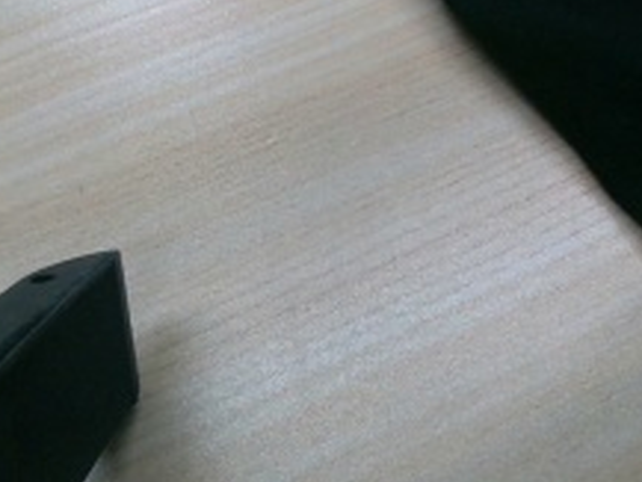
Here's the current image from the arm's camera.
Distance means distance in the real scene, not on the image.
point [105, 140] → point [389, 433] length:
0.08 m
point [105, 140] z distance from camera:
0.13 m
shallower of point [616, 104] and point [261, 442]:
point [261, 442]
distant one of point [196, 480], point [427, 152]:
point [427, 152]
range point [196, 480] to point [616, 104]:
0.10 m
